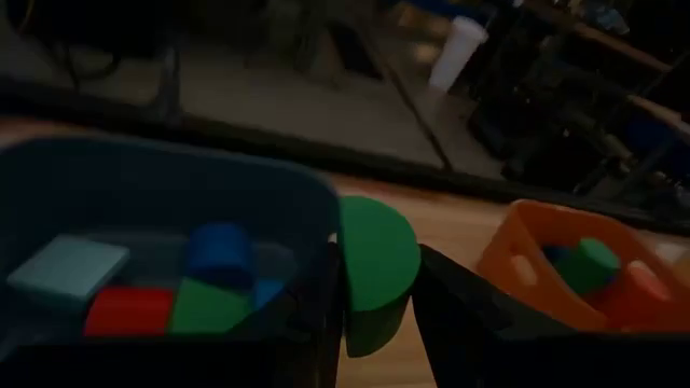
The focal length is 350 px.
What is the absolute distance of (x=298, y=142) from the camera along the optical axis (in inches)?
12.09

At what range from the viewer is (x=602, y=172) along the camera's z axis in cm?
203.0

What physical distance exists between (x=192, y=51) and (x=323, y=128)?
3.230ft

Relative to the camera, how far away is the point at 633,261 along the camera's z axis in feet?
1.008

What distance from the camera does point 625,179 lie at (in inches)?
95.64

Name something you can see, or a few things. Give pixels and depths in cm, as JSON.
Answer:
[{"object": "green block", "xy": [373, 267], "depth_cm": 8.8}]

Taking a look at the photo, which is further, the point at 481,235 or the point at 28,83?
the point at 481,235

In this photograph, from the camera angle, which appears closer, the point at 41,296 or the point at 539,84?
the point at 41,296

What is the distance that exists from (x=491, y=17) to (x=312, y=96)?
6.982 ft

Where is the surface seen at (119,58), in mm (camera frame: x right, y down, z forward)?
(-1197, -727, 1810)

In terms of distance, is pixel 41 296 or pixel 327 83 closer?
pixel 41 296

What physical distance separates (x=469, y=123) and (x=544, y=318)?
10.784 ft

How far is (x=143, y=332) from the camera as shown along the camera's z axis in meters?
0.143

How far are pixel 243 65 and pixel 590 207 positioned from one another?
2.308 meters

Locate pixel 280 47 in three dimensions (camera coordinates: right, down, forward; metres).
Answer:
(-0.517, -1.160, 2.698)

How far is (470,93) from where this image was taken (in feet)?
11.864

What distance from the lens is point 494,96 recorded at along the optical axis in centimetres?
289.7

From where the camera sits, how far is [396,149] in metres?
2.271
